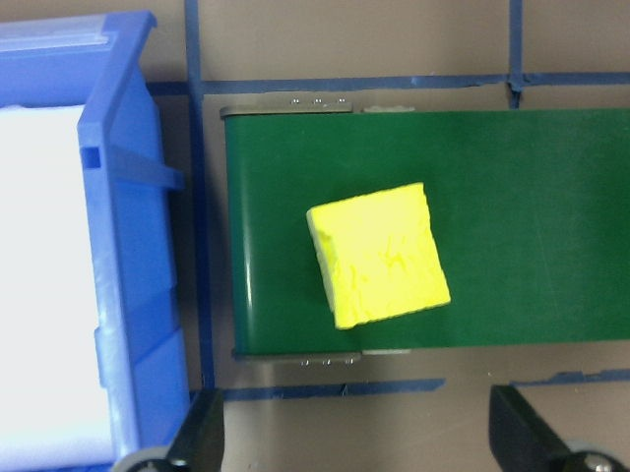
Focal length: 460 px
Viewed in portrait after an anticlockwise quarter-turn, does the blue bin seen at <69, 61> lie toward the top or bottom?
Bottom
When the blue bin seen at <69, 61> is dragged toward the photo's centre, which side of it leads, left or right?
Right
